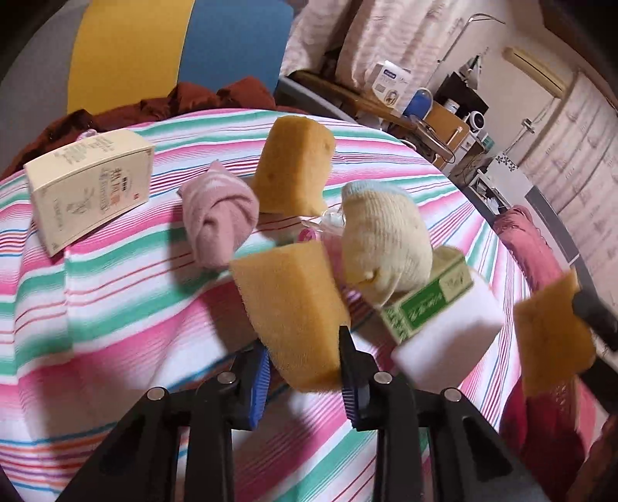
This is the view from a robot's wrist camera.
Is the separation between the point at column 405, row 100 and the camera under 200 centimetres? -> yes
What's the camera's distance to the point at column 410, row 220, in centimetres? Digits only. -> 13.2
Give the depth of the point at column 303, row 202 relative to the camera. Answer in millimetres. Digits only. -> 177
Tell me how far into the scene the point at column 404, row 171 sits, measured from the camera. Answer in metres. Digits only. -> 0.417
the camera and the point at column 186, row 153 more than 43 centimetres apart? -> no
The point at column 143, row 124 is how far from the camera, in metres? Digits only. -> 0.212
